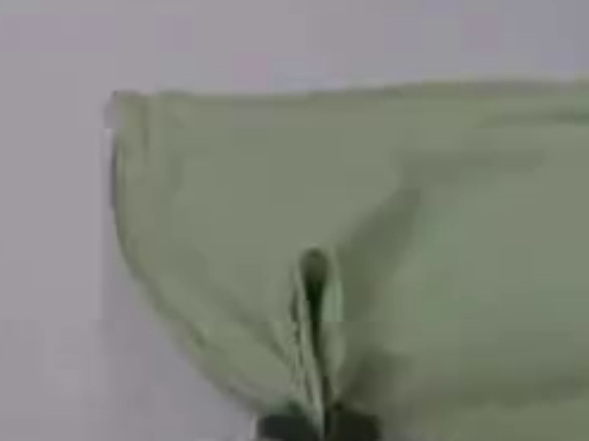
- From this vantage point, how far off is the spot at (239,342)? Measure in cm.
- 28.8 centimetres or so.
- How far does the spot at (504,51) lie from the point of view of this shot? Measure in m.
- Around 0.514 metres.
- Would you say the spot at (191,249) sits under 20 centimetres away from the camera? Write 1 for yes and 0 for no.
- 0
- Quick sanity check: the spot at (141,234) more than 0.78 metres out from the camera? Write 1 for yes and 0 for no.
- 0
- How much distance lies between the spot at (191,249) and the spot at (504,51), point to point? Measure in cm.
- It comes to 28.3 centimetres.
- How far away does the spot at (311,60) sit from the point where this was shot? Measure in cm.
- Roughly 48.8 centimetres from the viewpoint.
